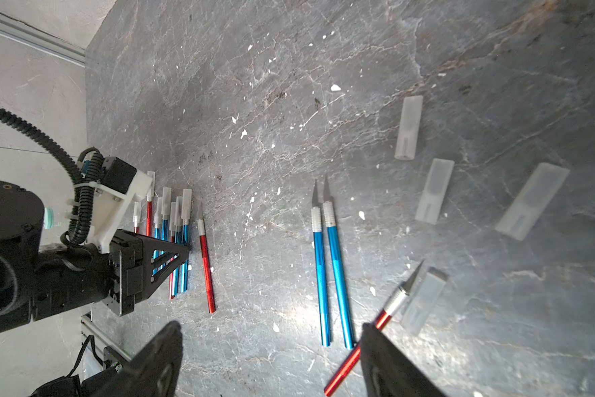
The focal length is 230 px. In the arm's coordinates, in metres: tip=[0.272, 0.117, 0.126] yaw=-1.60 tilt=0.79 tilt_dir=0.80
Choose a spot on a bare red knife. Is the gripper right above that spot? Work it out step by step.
Bare red knife: at (348, 365)
Going straight down, the gripper lands at: (359, 273)
Error right in the picture ≈ -0.009 m
Error up in the picture ≈ -0.072 m
Picture right, in the arm's axes = (cos(yaw), sin(yaw)) = (cos(-1.60), sin(-1.60)) = (-0.029, -1.000)
Picture up, in the arm's axes = (-sin(yaw), cos(yaw)) = (1.000, -0.029)
Move = error right × picture right + error up × picture up = -0.009 × (-0.029, -1.000) + (-0.072) × (1.000, -0.029) = (-0.072, 0.011) m
Target = tip + move = (0.272, 0.117) + (-0.072, 0.011) = (0.200, 0.128) m
Length of the move = √((-0.072)² + 0.011²) = 0.073 m
Lined up (within 0.02 m)? 0.073 ≥ 0.02, so no
